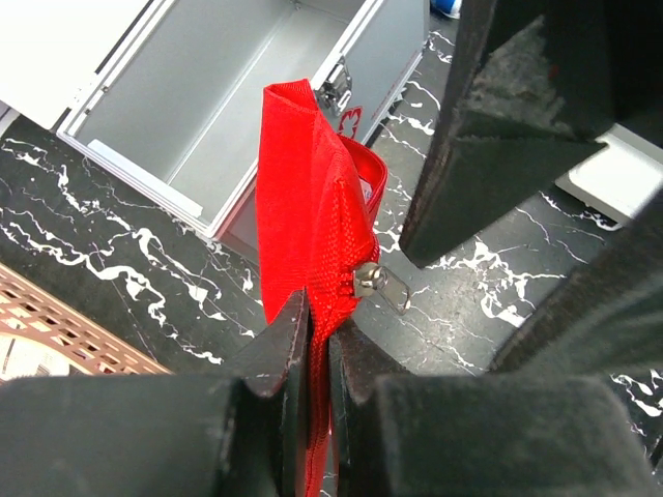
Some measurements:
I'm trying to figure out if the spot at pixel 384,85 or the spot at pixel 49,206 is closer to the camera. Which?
The spot at pixel 384,85 is closest.
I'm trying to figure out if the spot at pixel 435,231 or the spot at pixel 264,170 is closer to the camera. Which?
The spot at pixel 435,231 is closest.
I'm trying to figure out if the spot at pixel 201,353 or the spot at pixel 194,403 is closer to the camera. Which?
The spot at pixel 194,403 is closest.
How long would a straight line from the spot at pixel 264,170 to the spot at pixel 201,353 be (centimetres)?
About 25.0cm, straight-line.
